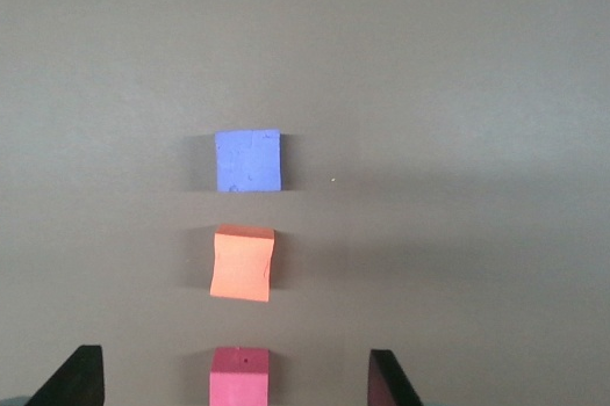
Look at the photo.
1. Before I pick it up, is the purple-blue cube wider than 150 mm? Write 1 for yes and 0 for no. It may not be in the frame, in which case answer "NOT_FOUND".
0
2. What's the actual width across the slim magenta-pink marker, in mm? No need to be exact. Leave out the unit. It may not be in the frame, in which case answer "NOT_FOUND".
NOT_FOUND
